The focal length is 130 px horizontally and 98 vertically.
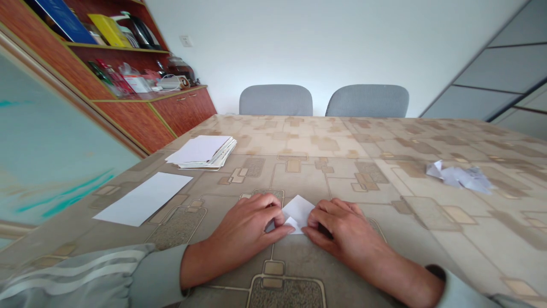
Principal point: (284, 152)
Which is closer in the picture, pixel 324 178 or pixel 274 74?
pixel 324 178

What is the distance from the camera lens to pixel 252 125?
0.58m

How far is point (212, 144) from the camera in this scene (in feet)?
1.24

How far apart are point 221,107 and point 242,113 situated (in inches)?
52.01

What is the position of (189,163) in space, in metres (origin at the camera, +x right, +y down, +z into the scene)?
(-0.224, 0.035, 0.318)

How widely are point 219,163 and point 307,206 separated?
25.2 cm

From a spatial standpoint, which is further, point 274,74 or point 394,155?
point 274,74

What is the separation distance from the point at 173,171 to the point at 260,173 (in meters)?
0.22

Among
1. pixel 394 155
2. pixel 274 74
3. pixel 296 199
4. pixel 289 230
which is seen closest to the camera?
pixel 289 230

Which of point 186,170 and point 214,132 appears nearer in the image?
point 186,170

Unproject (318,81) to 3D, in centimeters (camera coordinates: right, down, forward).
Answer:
(36.1, -99.9, 142.9)

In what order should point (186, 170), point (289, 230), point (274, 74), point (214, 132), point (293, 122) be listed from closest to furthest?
point (289, 230) → point (186, 170) → point (214, 132) → point (293, 122) → point (274, 74)

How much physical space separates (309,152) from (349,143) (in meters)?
0.16

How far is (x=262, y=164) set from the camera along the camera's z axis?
365mm

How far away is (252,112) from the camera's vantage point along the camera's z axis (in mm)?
701

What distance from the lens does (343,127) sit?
575 millimetres

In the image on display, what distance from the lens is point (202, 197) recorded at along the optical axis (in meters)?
0.28

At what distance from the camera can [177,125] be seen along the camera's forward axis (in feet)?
3.81

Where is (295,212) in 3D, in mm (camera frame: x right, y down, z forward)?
(22, 145, 244)

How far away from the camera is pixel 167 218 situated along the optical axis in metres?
0.24

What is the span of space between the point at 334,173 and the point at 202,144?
37.0 cm

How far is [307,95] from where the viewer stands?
72.3 cm

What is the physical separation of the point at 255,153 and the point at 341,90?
2.087 ft
